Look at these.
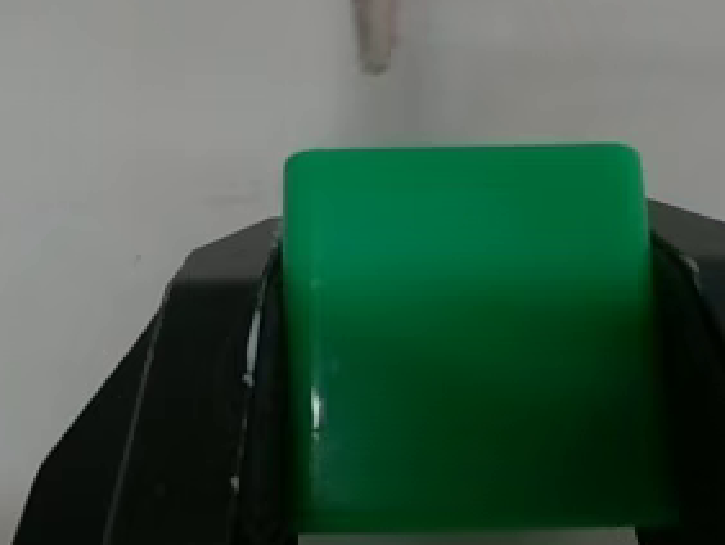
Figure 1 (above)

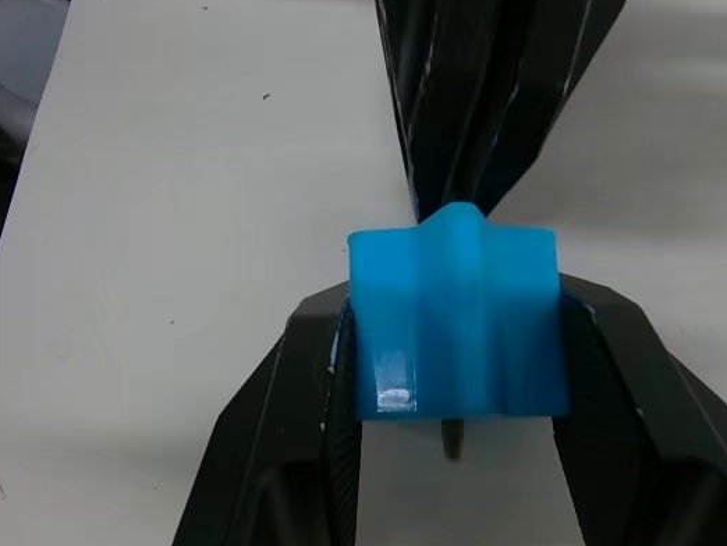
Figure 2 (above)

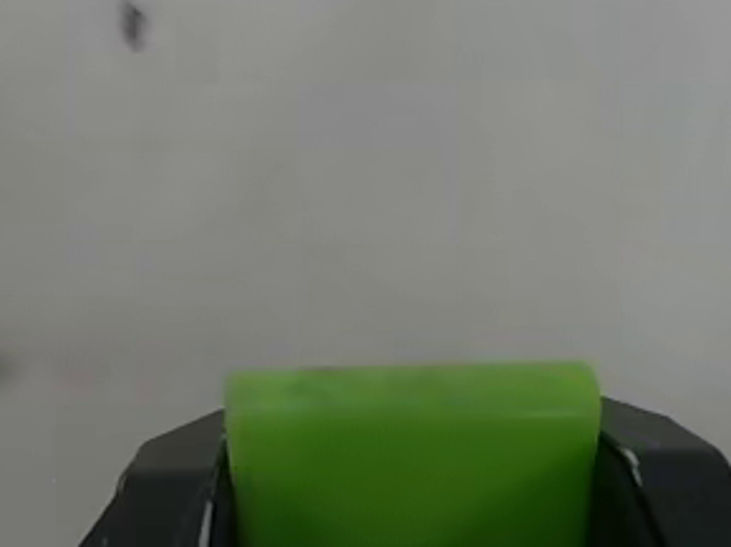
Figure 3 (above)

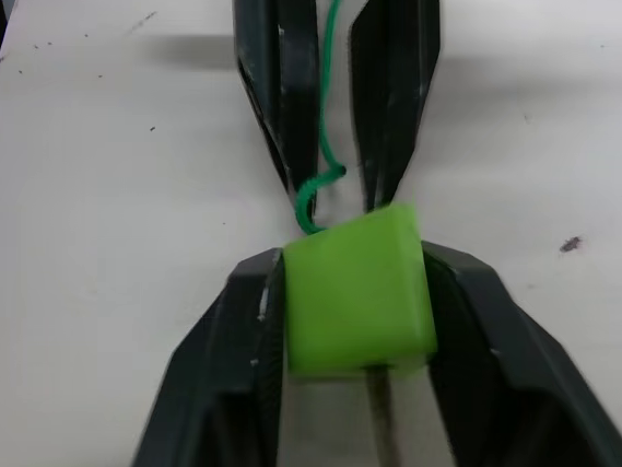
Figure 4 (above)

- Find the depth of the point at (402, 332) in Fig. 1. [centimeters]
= 7.7
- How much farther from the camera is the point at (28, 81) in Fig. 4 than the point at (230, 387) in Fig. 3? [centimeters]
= 4.7
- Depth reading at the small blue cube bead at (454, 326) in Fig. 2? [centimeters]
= 7.5
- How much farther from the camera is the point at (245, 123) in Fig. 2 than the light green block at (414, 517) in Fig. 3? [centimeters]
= 4.0
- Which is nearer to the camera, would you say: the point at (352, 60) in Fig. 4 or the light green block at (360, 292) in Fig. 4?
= light green block at (360, 292) in Fig. 4
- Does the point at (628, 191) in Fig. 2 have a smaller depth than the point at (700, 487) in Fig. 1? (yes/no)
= no
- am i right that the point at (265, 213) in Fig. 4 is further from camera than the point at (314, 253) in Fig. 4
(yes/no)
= yes
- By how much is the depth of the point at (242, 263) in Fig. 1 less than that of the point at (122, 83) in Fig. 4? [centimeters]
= 4.2
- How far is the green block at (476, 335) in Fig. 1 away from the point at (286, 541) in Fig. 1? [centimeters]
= 2.1
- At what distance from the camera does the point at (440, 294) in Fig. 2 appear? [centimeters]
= 7.7
